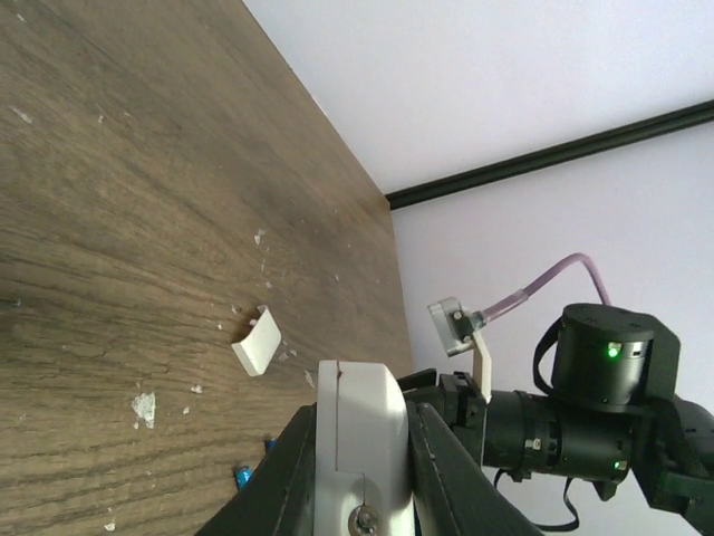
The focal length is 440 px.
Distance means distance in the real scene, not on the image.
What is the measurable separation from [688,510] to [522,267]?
61.1 centimetres

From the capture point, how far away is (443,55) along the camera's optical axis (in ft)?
2.103

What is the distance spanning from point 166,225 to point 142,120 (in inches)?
2.92

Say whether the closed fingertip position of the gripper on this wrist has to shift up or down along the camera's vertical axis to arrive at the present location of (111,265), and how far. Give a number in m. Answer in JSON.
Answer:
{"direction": "up", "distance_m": 0.038}

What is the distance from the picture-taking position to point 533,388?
77.5 cm

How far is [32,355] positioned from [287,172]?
1.132ft

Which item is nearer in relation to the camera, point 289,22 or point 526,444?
point 526,444

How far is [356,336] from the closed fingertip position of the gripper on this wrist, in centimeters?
49.2

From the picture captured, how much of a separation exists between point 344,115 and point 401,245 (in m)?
0.326

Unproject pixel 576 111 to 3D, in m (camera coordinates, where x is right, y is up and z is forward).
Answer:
(0.390, 0.292, 0.788)

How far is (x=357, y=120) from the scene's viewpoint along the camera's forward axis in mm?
746

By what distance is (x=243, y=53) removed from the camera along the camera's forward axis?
0.466m

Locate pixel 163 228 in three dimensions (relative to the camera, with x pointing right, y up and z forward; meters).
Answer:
(-0.133, 0.029, 0.293)

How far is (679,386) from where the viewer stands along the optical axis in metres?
0.695

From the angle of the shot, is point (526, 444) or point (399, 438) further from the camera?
point (526, 444)

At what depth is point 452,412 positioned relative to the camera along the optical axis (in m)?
0.291

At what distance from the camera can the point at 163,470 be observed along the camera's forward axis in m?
0.247

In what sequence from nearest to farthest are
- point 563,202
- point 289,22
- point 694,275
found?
point 289,22
point 694,275
point 563,202

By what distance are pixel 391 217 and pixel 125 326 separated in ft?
2.395

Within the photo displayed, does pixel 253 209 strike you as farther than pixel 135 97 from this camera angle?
Yes

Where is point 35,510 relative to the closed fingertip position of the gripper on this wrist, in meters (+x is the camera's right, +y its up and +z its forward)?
(-0.139, -0.066, 0.088)

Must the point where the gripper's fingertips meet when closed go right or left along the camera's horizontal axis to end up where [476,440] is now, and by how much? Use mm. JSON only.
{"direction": "right", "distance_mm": 76}

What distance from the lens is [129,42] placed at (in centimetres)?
30.3

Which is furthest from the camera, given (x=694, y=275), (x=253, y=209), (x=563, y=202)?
(x=563, y=202)

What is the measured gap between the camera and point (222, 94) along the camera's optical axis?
40.4 cm

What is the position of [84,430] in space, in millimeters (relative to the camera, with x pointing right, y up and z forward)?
(-135, -77, 210)

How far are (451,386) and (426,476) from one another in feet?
0.816
